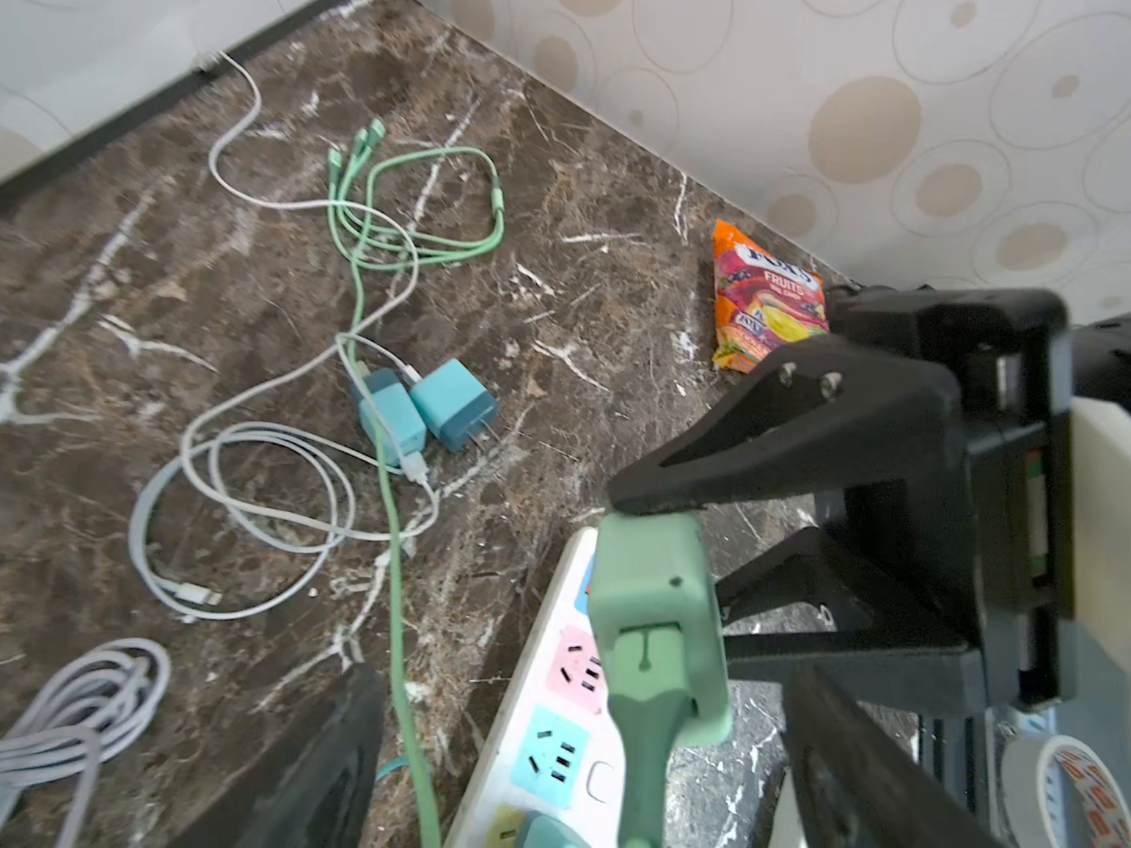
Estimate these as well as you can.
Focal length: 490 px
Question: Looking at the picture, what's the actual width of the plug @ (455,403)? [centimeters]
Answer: 4.4 cm

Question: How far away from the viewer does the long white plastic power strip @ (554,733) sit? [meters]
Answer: 0.262 m

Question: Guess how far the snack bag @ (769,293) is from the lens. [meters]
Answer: 0.454 m

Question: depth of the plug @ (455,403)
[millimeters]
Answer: 322 mm

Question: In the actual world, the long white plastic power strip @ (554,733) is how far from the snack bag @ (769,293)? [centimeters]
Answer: 37.4 cm

